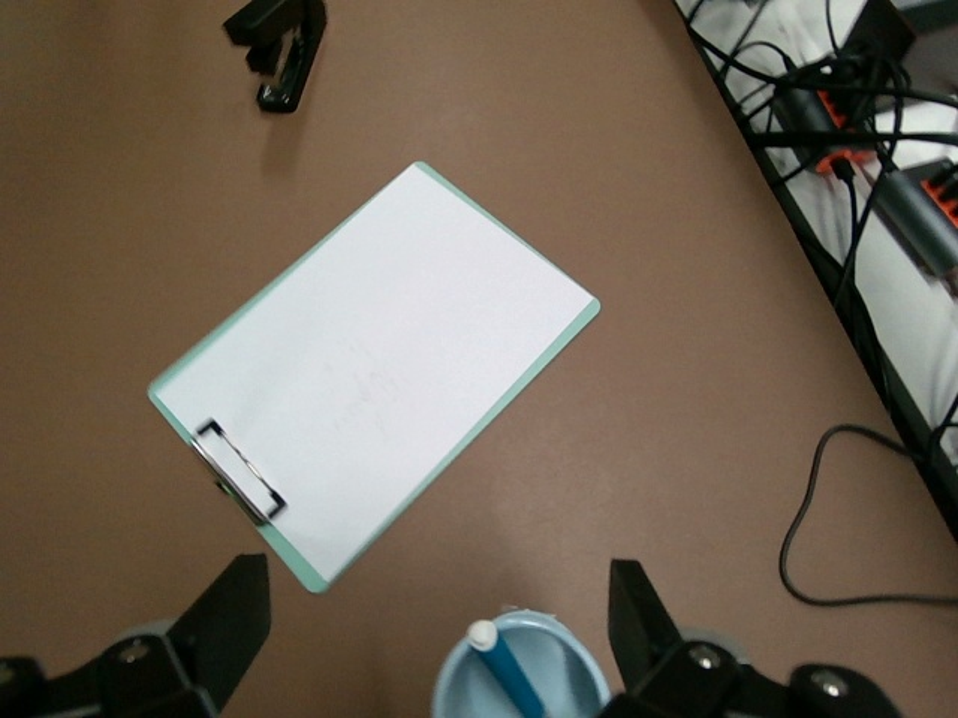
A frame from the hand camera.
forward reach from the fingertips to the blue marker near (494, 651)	11.8 cm
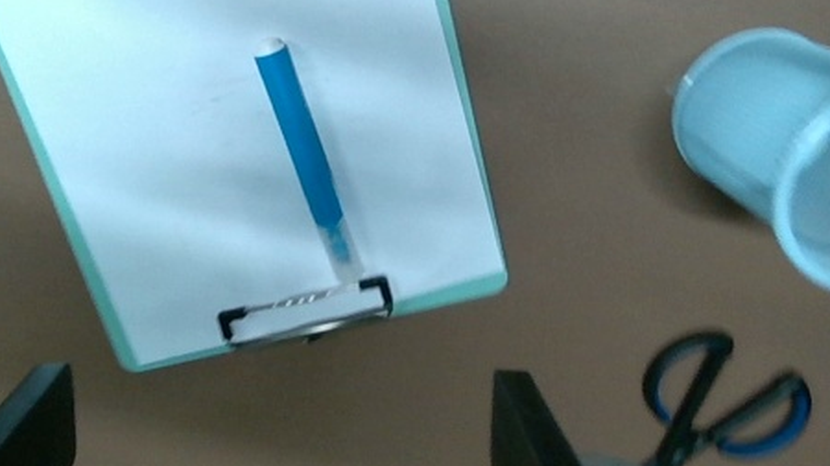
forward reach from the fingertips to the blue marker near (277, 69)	18.7 cm
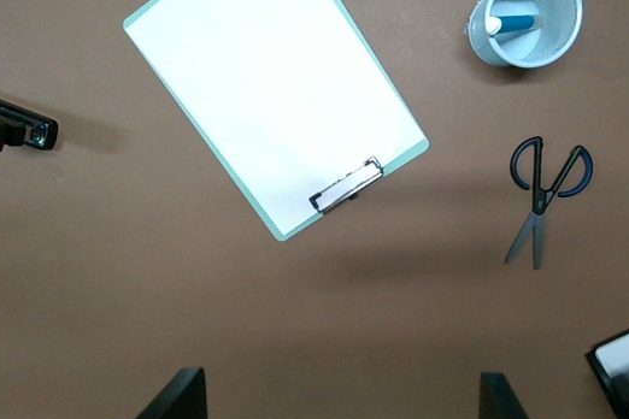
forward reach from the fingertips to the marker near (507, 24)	31.8 cm
